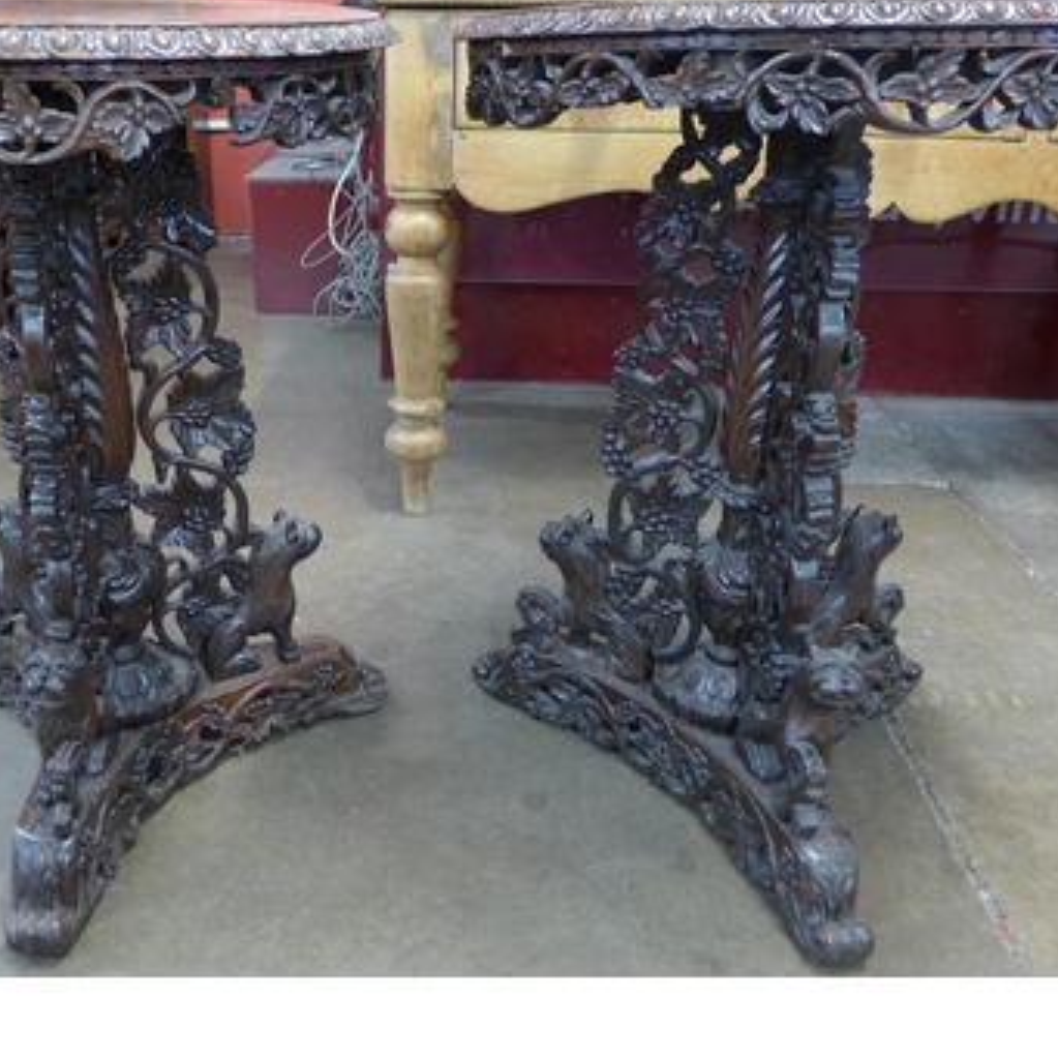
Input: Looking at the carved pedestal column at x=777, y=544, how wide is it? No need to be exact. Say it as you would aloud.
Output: twenty-nine centimetres
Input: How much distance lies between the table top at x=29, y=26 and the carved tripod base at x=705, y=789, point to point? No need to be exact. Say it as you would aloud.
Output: eighty-three centimetres
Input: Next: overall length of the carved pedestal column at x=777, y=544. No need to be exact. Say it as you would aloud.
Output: seventy-two centimetres
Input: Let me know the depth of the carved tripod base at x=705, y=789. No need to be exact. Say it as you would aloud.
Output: one hundred forty-nine centimetres
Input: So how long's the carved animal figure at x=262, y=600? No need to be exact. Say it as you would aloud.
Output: sixteen centimetres
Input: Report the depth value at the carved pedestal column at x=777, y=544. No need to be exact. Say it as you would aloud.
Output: one hundred forty-eight centimetres
